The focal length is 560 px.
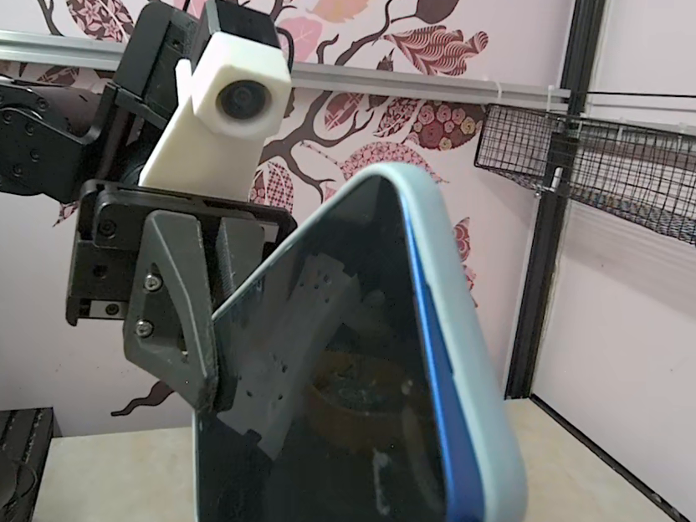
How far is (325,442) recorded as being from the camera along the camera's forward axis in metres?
0.13

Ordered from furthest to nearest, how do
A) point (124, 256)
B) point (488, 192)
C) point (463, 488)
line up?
point (488, 192) > point (124, 256) > point (463, 488)

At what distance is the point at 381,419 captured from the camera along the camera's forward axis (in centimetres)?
10.7

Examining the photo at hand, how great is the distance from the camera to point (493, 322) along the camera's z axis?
0.96 metres

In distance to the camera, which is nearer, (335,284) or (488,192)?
(335,284)

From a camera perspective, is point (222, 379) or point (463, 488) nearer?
point (463, 488)

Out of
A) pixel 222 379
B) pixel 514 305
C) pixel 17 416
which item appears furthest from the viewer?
pixel 514 305

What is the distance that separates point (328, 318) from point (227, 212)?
0.14 metres

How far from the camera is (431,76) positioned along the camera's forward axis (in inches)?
30.53

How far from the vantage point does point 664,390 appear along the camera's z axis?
0.74 m

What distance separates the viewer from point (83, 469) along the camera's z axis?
64.1cm

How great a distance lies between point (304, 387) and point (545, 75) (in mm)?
842

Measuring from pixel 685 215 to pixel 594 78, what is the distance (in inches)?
10.02

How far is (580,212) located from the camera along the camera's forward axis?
0.89 m

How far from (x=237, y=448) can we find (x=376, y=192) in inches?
3.94

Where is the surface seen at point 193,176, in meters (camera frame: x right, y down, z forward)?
(-0.072, -0.037, 0.258)

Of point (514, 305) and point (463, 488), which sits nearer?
point (463, 488)

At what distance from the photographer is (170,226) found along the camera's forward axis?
23.2 cm

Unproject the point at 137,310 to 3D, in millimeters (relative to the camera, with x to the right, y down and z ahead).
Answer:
(-93, 20, 245)

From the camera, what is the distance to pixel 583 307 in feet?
2.89

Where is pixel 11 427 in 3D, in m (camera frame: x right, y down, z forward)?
(-0.425, 0.195, 0.699)

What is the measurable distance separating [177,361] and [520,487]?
0.16 m

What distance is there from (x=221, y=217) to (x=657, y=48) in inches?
27.89
